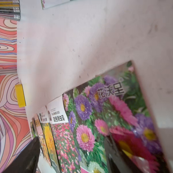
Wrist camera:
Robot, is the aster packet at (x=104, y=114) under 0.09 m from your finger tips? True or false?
True

